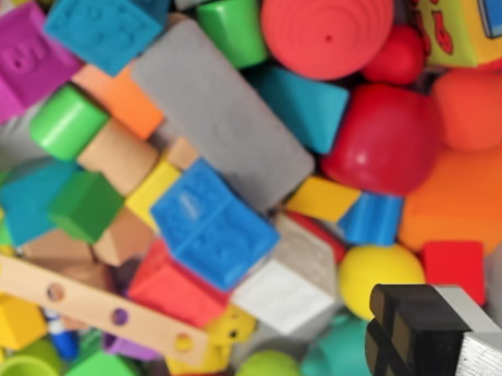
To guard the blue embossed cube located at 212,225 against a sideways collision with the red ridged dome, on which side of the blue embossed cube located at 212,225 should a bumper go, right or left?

Right.

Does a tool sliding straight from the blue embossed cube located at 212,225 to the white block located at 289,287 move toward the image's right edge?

Yes.

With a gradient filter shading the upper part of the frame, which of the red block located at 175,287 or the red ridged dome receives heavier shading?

The red ridged dome.

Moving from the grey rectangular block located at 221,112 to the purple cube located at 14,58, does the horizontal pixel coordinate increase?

No.

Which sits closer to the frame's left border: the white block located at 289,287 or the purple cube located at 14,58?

The purple cube.

